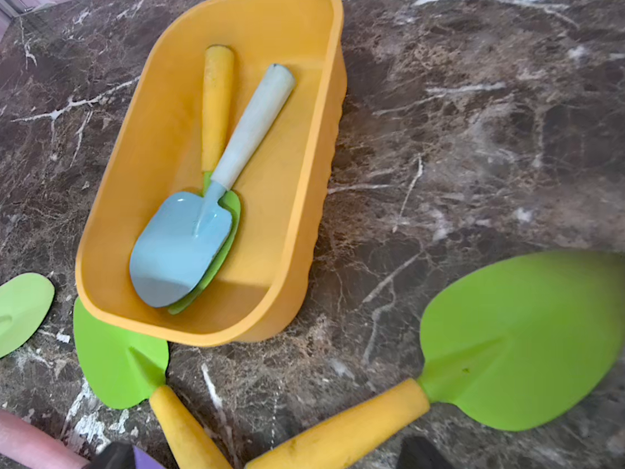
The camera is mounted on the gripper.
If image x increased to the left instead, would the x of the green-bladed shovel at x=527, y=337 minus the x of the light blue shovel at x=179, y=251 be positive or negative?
Negative
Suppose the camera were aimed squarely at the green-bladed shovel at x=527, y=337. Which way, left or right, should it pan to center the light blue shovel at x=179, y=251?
Left
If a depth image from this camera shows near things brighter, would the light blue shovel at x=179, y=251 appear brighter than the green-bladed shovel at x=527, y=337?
No
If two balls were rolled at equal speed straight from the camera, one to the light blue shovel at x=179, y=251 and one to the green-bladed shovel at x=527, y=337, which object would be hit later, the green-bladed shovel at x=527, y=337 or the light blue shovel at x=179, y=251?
The light blue shovel
